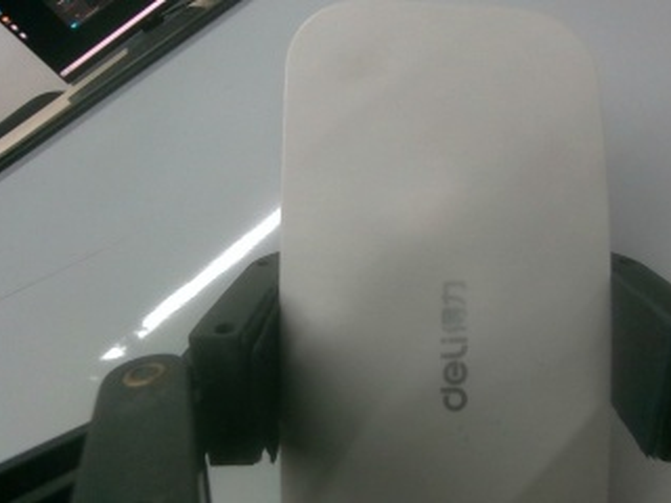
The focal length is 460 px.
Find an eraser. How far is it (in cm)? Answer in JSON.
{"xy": [439, 263], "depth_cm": 8.3}
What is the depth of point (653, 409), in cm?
7.3
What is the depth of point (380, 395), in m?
0.081
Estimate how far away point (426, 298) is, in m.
0.082
